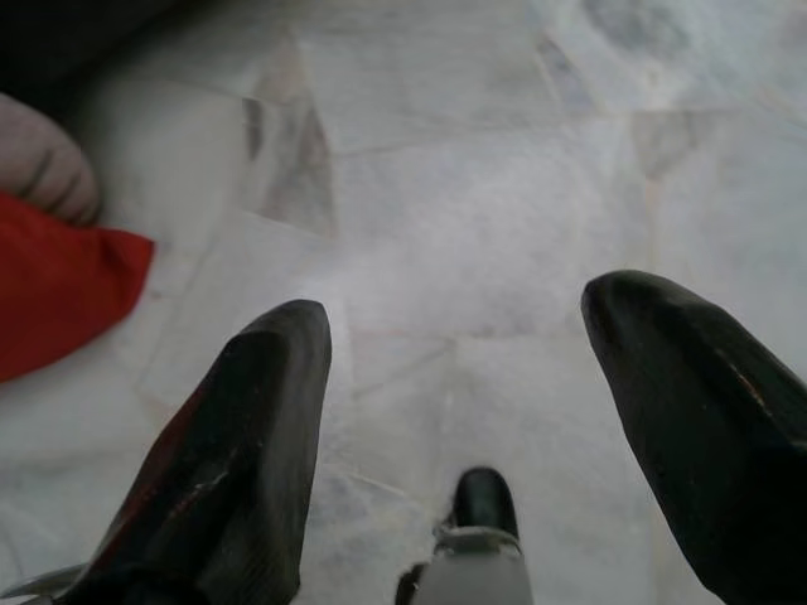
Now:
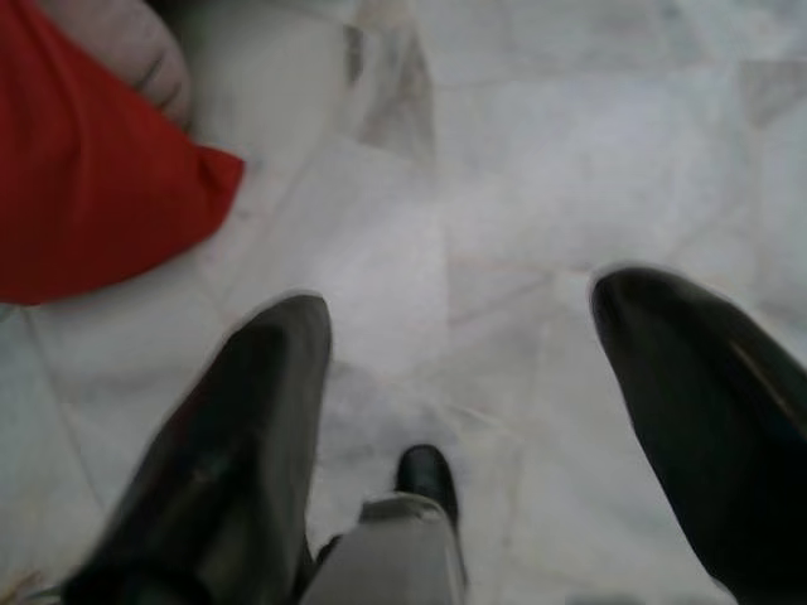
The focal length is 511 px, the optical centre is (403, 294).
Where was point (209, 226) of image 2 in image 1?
[121, 310]
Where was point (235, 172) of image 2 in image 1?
[145, 252]
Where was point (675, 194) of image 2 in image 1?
[572, 252]
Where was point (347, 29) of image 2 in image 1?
[246, 103]
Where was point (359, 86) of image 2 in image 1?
[260, 160]
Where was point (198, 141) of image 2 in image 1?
[108, 225]
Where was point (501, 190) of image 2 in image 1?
[400, 259]
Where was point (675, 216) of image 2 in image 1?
[572, 274]
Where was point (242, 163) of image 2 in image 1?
[152, 243]
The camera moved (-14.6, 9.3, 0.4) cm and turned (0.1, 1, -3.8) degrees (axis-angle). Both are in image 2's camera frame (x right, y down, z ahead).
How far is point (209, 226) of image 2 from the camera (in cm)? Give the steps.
Same point in image 1: (121, 310)
Lens distortion: small
Corrected for the turn = (121, 310) rotated by (-0.1, -1, 3.8) degrees = (109, 292)
Disparity in x = 109 - 209 = -100 px
Pixels from centre = 109 - 403 = -294 px
Depth = (focal length * move right - pixels from centre * move ahead) / disparity = (511 * (-14.6) - (-294) * 0.4) / (-100) = (-7460.6 - (-117.6)) / (-100) = -7343 / (-100) = 73.4 cm
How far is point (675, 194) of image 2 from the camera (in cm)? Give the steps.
Same point in image 1: (572, 252)
Lens distortion: small
Corrected for the turn = (572, 252) rotated by (-0.1, -1, 3.8) degrees = (565, 264)
Disparity in x = 565 - 675 = -110 px
Pixels from centre = 565 - 403 = 162 px
Depth = (focal length * move right - pixels from centre * move ahead) / disparity = (511 * (-14.6) - 162 * 0.4) / (-110) = (-7460.6 - 64.8) / (-110) = -7525.4 / (-110) = 68.4 cm
